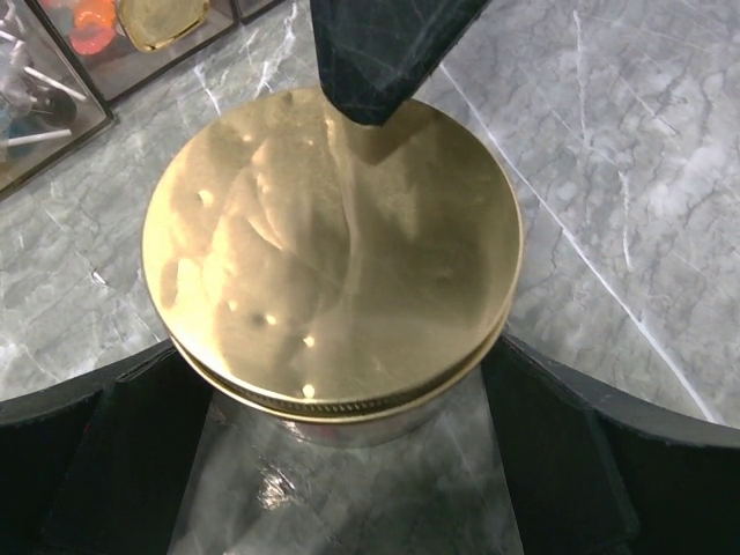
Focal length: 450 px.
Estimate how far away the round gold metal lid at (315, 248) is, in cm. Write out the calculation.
True span ≈ 7.8 cm
Edges: (144, 226), (517, 275)
Span in pixels = √((517 - 144)² + (275 - 226)²) = 376 px
Depth = focal length · true span / span in pixels = 450 · 7.8 / 376 = 9.3 cm
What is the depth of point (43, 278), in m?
0.165
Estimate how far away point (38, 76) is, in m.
0.165
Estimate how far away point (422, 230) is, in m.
0.095
